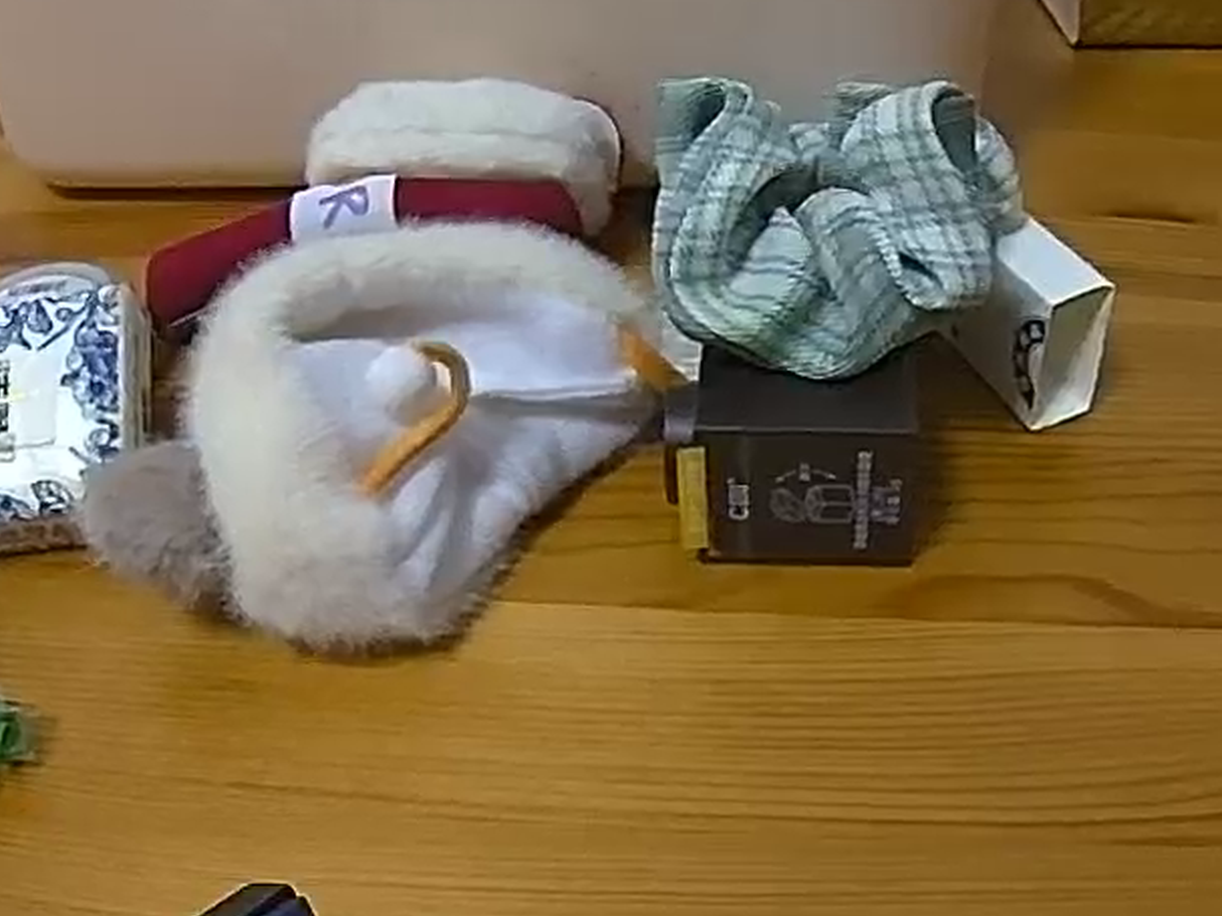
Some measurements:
1. If the arm picks up the furry white hat and sets it down on the blue-and-white tissue pack, is its sideways motion in the image rightward?
(a) no
(b) yes
a
2. Suppose the blue-and-white tissue pack leans over sideways onto the furry white hat. Which side of the blue-and-white tissue pack should be propped, right or left, camera's view?
(a) left
(b) right
b
3. If this image were split down the middle into two tiles, which tile would hold the dark small box at column 806, row 468, right or left?
(a) left
(b) right
b
4. Which direction of camera yaw, right or left, would bring the green checked cloth at column 836, row 226 closer to the middle of the image?
(a) left
(b) right
b
5. Were the green checked cloth at column 836, row 226 exchanged with an item placed at the very middle of the picture, in which direction, left or right, would the item be carried?
(a) left
(b) right
b
